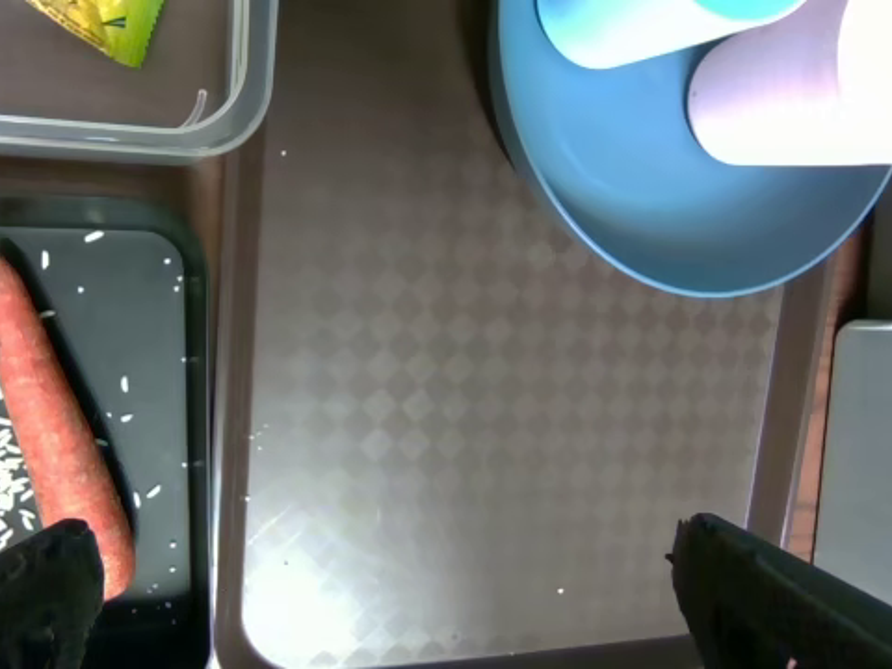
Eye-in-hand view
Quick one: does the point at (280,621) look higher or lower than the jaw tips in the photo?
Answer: The point at (280,621) is lower in the photo.
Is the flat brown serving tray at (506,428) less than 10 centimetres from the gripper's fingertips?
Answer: nope
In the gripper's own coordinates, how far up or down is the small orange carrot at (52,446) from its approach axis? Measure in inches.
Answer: It's 2.3 inches down in the gripper's frame.
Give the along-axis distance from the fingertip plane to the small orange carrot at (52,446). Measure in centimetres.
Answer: Looks like 10.4 centimetres.
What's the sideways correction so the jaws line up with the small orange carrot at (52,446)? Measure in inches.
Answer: My estimate is 4.6 inches left.
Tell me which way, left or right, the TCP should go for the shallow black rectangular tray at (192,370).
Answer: Left, that's it.
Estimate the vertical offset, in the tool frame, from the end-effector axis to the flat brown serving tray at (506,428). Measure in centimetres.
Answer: It's 9.2 centimetres down.
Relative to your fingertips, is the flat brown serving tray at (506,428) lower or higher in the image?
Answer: The flat brown serving tray at (506,428) is higher in the image.
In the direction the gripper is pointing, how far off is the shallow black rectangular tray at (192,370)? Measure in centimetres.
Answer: About 14.2 centimetres, forward only.
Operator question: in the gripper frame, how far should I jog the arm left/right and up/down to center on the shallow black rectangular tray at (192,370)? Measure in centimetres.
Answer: You'd move 7.6 centimetres left and 4.8 centimetres down.
